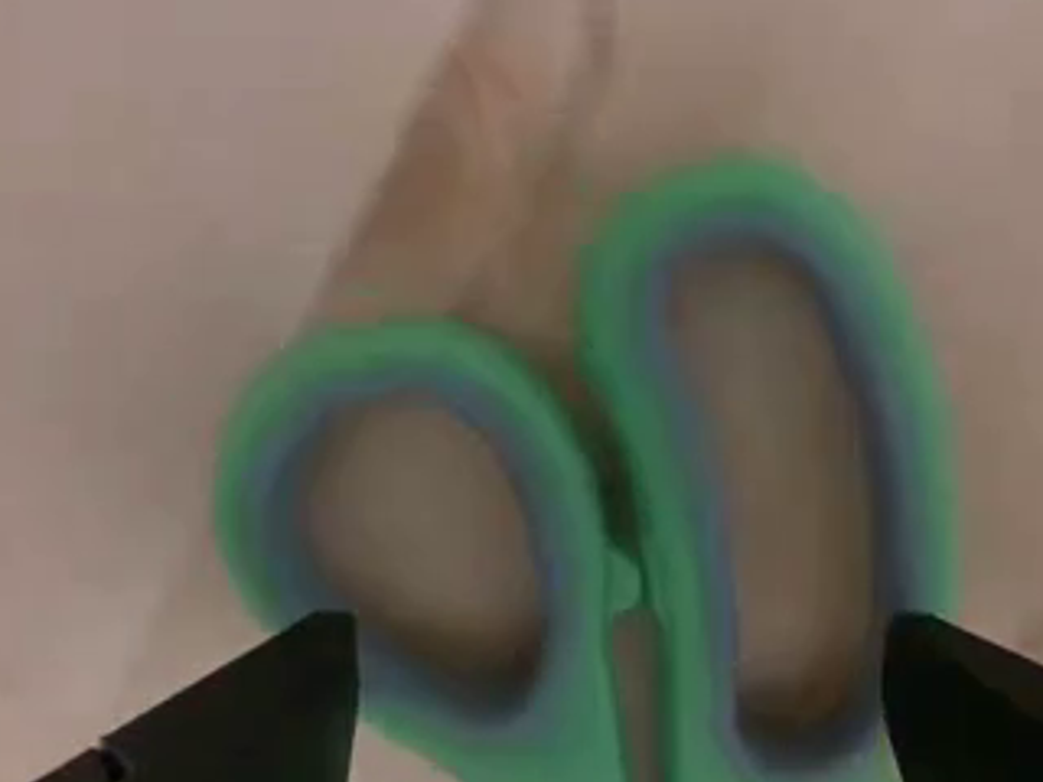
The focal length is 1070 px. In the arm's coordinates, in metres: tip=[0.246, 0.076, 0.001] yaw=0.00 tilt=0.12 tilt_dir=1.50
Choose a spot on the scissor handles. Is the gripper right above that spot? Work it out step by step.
Scissor handles: at (591, 545)
Spot straight below the gripper: (628, 622)
Gap right in the image ≈ -0.004 m
Gap up in the image ≈ 0.010 m
Image right, in the arm's axes = (cos(yaw), sin(yaw)) = (cos(0.00), sin(0.00)) = (1.000, 0.000)
Image up, in the arm's axes = (-sin(yaw), cos(yaw)) = (0.000, 1.000)
Move = gap right × image right + gap up × image up = -0.004 × (1.000, 0.000) + 0.010 × (0.000, 1.000) = (-0.004, 0.010) m
Goal = tip + move = (0.246, 0.076) + (-0.004, 0.010) = (0.242, 0.086) m
Distance to move = √((-0.004)² + 0.010²) = 0.011 m
Lined up (within 0.02 m)? 0.011 < 0.02, so yes
